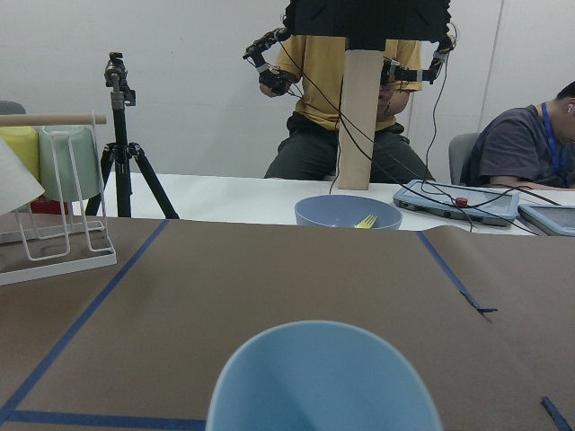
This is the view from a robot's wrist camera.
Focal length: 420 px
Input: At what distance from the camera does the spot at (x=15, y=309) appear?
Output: Looks like 0.41 meters.
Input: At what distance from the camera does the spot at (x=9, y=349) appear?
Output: Looks like 0.36 meters.
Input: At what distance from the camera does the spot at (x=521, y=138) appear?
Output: Looks like 1.46 meters.
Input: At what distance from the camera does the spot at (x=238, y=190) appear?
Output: Looks like 1.20 meters.
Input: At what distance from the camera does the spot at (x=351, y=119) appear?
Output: Looks like 1.20 meters.
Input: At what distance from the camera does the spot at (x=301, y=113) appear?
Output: Looks like 1.68 meters.
